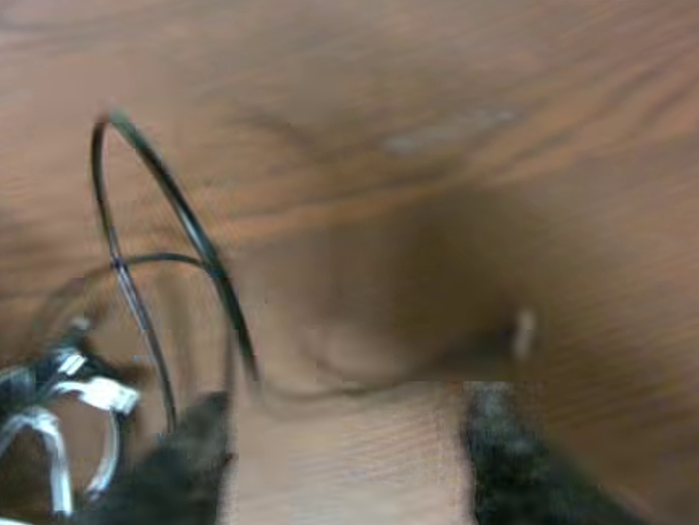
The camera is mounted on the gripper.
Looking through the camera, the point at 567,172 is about 0.315 m away.
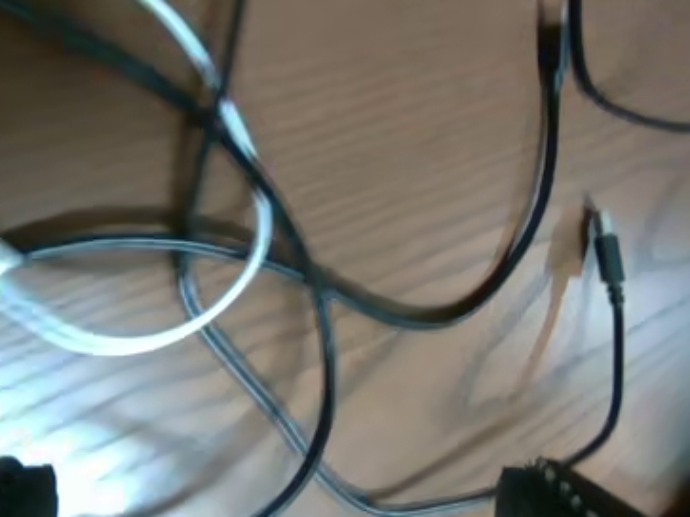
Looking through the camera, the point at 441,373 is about 0.247 m away.
